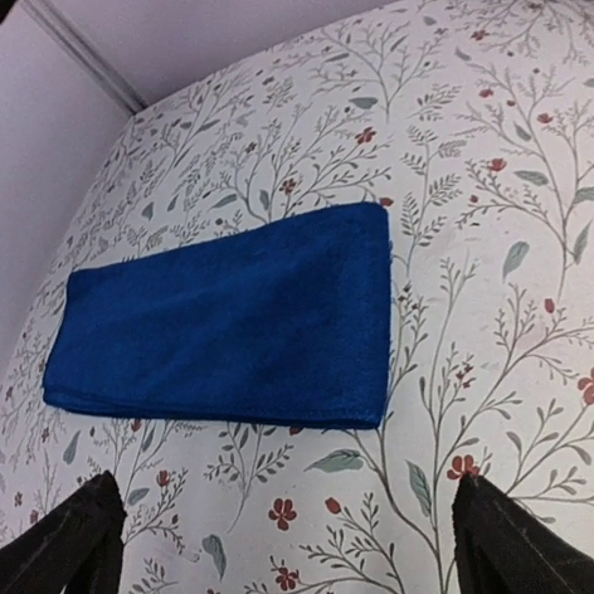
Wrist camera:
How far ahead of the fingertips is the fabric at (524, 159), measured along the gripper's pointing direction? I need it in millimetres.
190 mm
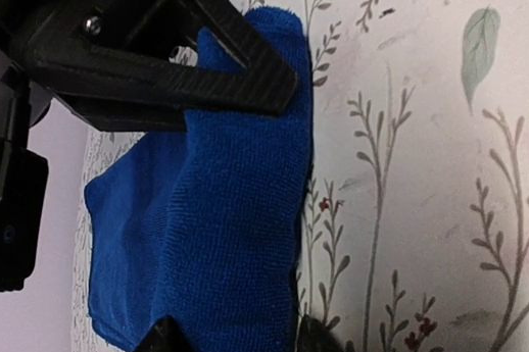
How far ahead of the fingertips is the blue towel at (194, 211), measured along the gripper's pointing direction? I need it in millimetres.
18 mm
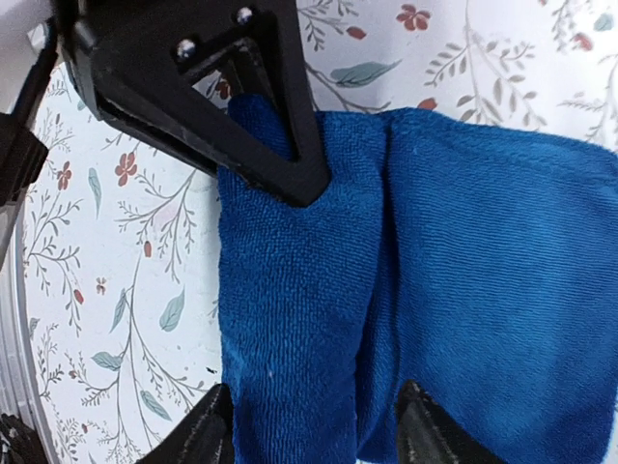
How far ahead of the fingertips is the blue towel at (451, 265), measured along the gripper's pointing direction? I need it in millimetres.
36 mm
